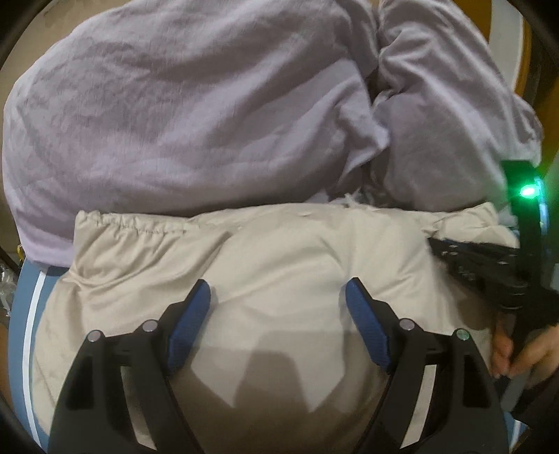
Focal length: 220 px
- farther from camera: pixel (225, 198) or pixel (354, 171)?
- pixel (354, 171)
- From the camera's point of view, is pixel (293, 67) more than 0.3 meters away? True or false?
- false
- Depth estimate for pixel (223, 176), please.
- 0.176 meters
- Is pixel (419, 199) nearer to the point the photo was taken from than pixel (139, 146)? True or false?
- false
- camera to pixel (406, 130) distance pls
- 0.194 meters
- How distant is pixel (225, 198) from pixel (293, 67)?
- 0.136 meters
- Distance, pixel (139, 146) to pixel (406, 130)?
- 0.270 meters
